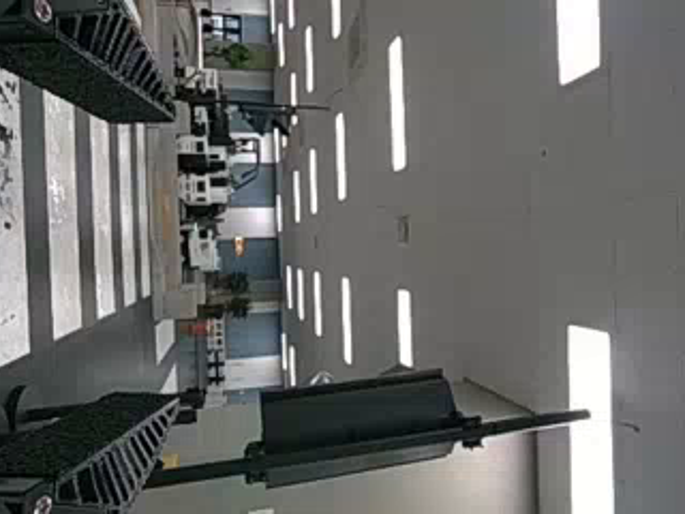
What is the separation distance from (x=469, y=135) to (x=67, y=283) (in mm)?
2914

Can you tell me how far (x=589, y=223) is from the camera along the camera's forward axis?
2100 mm

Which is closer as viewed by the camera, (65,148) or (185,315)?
(65,148)

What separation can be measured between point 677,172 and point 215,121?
9.444m

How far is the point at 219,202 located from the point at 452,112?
7575mm

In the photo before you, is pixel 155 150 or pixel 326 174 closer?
pixel 155 150

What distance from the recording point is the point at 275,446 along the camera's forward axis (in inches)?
62.34

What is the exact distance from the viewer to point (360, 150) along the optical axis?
5915 mm

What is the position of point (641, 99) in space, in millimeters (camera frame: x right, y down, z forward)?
(1177, -622, 1798)

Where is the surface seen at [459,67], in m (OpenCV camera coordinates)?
(0.830, -1.351, 3.281)

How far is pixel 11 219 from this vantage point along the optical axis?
7.813 feet

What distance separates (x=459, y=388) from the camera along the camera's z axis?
313.3cm

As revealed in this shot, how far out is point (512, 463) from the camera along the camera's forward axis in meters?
2.550

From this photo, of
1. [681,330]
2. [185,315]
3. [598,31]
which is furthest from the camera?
[185,315]

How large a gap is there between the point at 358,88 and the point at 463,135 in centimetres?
301.9

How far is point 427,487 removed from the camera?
2436 millimetres

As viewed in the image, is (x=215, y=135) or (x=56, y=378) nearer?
(x=56, y=378)

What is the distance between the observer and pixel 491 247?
9.660 ft

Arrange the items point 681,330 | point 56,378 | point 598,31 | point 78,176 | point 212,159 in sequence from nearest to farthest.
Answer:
point 681,330, point 598,31, point 56,378, point 78,176, point 212,159

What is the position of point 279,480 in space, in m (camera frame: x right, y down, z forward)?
(-0.223, 0.790, 1.640)

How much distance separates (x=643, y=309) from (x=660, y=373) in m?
0.251

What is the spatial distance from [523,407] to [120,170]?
13.940 ft

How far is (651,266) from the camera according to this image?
1783 millimetres
